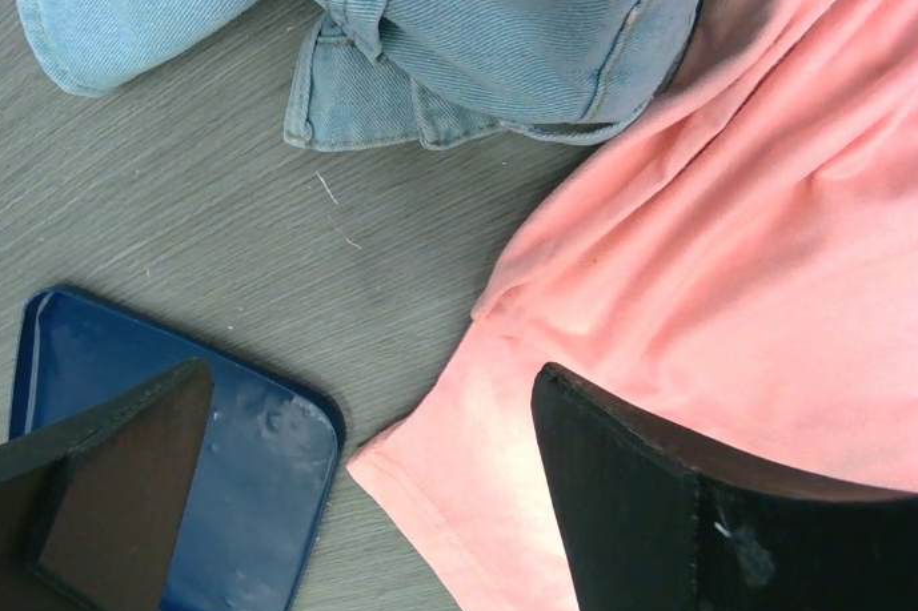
Pushed sideways the long way to the frame's border, which border does the blue tray at (92, 350) hit, left or right?
right
If you guide a person facing the camera toward the blue tray at (92, 350) by clock directions, with 12 straight ahead, is it closer to 3 o'clock or 9 o'clock?
3 o'clock
If this photo were rotated 360 degrees, which side would the pink cloth at (724, 270) be on, right or left?
right
